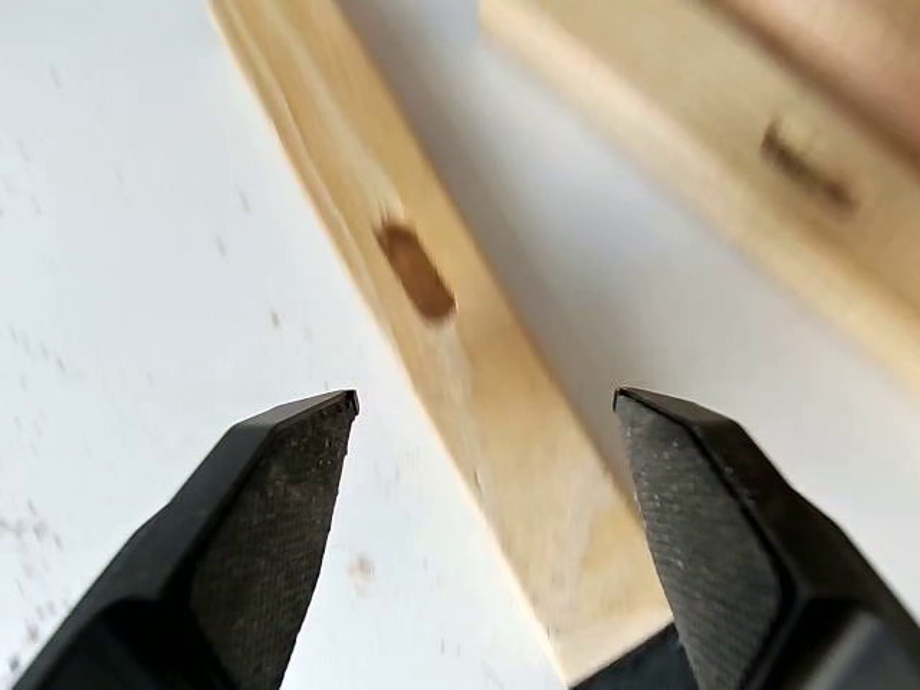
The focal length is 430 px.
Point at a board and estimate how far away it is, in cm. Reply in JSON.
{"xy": [569, 539], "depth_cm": 11.5}
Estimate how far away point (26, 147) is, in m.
0.15
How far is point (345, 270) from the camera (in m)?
0.14
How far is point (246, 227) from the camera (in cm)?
14.8
